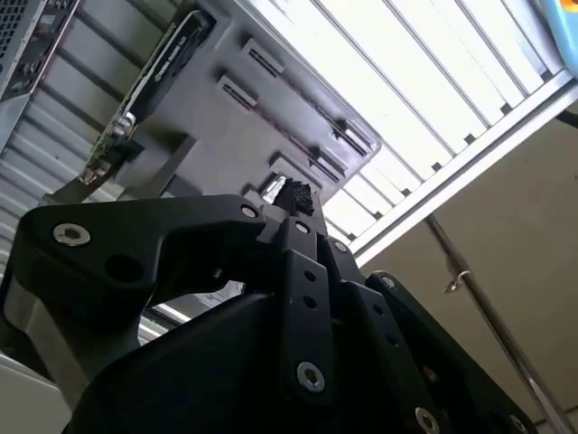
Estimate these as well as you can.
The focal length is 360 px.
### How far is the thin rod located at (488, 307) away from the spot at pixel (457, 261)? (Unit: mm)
97 millimeters

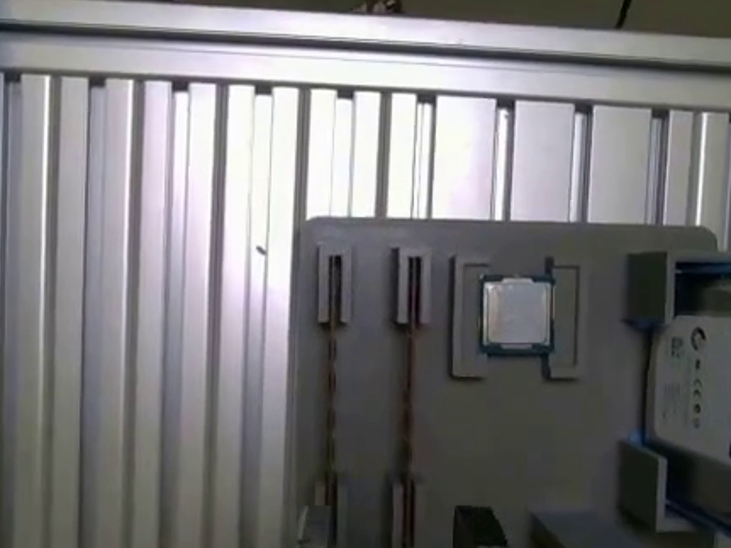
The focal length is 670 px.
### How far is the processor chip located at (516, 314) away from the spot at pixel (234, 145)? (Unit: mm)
157 millimeters

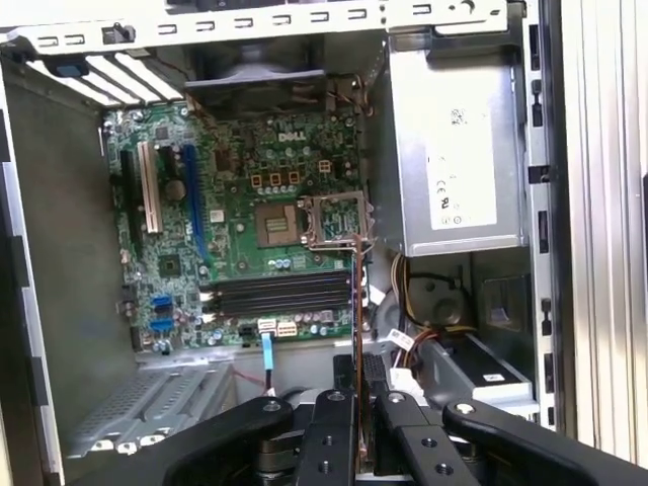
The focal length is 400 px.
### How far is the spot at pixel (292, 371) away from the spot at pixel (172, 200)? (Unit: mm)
213 millimeters

